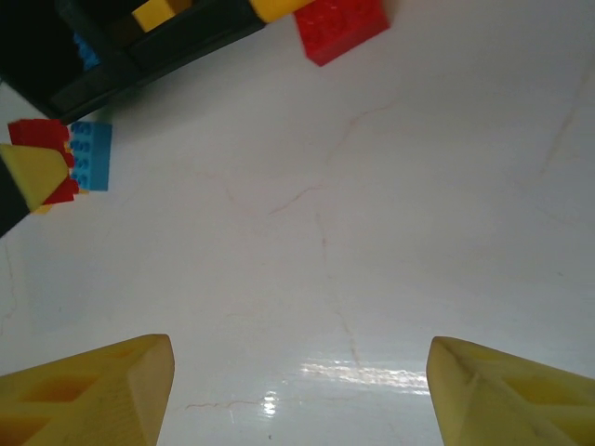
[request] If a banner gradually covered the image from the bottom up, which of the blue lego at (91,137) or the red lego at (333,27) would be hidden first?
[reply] the blue lego
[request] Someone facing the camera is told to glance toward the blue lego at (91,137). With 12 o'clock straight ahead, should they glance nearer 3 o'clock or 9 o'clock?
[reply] 3 o'clock
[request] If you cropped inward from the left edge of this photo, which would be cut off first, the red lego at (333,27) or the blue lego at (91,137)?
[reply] the blue lego
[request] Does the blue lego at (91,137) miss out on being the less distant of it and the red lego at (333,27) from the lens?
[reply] yes
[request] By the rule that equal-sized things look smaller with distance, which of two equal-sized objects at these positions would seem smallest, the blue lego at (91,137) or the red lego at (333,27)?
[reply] the blue lego
